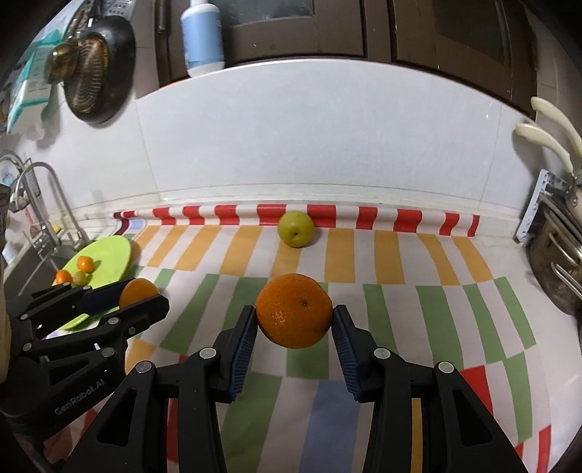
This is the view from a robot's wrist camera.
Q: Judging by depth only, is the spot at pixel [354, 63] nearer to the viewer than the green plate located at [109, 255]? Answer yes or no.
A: Yes
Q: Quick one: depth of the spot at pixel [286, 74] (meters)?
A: 0.223 m
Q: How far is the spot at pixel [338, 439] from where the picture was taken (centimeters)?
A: 12.7 cm
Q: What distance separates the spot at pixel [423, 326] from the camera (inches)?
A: 7.8 in
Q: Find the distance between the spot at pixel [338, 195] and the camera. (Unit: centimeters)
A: 32.6 cm
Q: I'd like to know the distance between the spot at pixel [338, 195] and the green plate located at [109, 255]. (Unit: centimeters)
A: 41.4 cm
